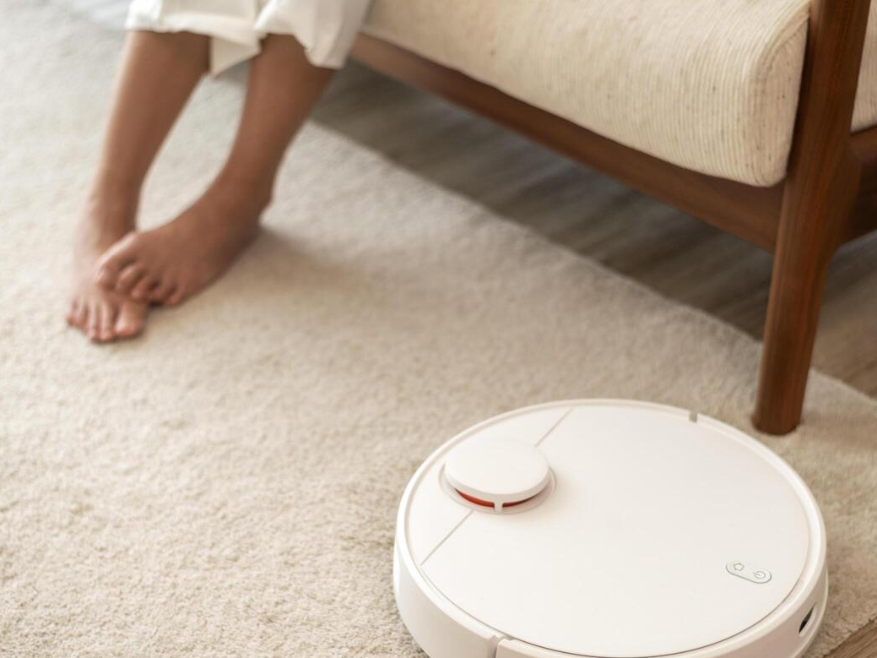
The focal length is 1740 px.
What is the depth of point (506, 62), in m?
1.701
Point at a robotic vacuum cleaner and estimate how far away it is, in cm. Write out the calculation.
Location: (610, 560)
Edge pixels: (393, 549), (823, 575)
Span in pixels = sqrt((823 - 393)^2 + (575 - 549)^2) = 431 px
Actual span: about 34.5 cm
Depth = focal length * actual span / span in pixels = 1740 * 34.5 / 431 = 139.3 cm
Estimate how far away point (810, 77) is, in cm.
148.5
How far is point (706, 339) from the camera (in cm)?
177.6
